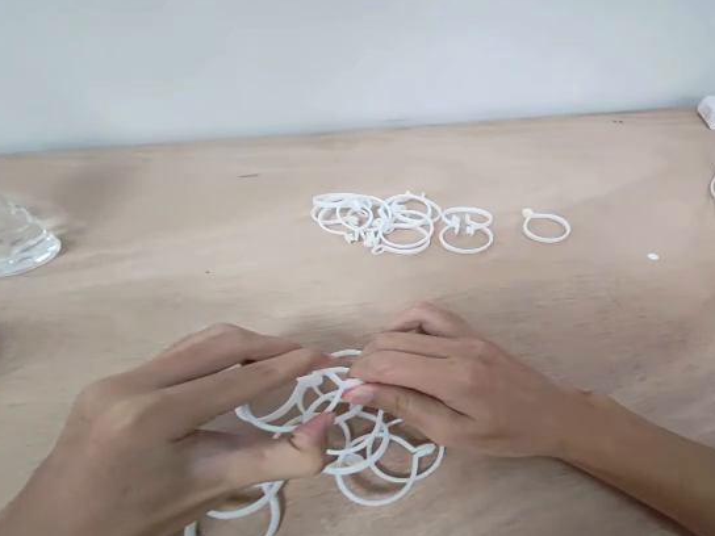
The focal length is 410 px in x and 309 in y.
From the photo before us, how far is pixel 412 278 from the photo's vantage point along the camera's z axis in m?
0.327

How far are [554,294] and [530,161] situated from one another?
22.1 cm

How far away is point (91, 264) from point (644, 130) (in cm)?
60.2

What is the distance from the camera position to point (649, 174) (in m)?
0.376

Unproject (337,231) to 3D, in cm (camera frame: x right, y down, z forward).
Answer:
(-1.3, -4.2, 36.9)

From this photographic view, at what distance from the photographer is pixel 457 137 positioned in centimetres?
46.5

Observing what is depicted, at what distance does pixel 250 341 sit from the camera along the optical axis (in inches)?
8.15

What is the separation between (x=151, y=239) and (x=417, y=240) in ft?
0.750

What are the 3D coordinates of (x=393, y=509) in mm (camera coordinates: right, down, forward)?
(20, 169, 213)

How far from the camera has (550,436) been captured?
0.184m

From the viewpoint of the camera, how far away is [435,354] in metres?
0.200

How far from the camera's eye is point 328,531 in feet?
0.704

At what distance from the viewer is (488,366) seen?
0.192 metres

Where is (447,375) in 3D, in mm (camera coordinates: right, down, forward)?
(43, 67, 186)

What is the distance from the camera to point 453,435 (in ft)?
0.634
